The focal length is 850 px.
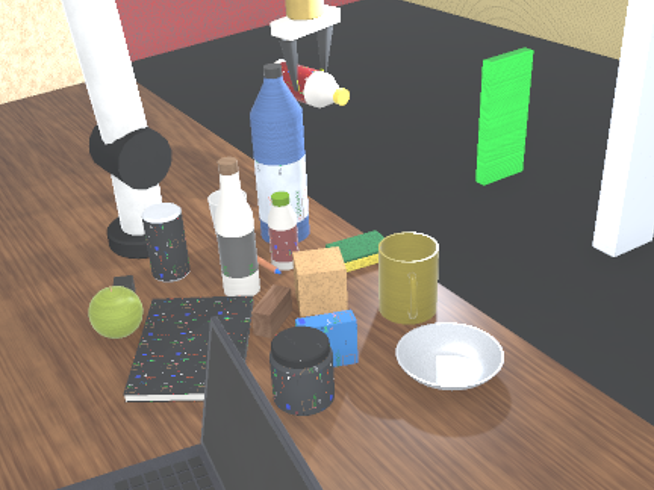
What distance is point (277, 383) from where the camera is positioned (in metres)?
1.110

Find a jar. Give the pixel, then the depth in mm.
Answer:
(302, 371), 1086 mm

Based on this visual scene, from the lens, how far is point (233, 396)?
93.5 centimetres

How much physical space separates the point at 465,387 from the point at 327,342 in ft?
0.623

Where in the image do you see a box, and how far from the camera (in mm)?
(320,282), 1298 mm

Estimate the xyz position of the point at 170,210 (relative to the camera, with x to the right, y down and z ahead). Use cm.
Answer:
(-25.8, -5.6, 139.1)

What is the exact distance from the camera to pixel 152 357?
122.7 cm

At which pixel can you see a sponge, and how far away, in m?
[359, 250], 1.443 m

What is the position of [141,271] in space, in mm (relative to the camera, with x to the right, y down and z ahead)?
(-323, 46, 1464)

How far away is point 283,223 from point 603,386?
3.491 ft

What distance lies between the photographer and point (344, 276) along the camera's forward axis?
1.299 m

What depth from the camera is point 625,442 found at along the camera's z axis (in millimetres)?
1071

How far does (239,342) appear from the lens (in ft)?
4.106

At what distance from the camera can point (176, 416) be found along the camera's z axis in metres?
1.135

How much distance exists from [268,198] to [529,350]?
1.672ft

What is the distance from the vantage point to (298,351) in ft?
3.591

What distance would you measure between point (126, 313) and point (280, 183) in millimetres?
364
